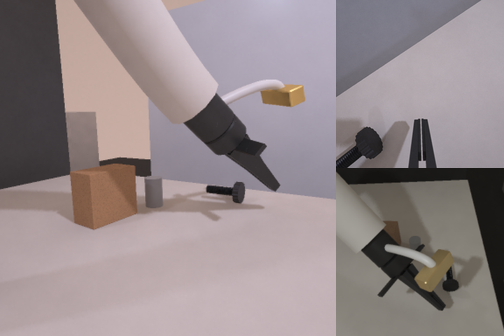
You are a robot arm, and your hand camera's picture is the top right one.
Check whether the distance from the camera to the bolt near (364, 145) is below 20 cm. Yep
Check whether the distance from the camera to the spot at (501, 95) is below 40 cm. Yep
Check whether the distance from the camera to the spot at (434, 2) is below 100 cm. Yep
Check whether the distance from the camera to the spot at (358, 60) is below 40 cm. Nope
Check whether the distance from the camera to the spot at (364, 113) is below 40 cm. Yep
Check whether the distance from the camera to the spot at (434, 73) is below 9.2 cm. Nope
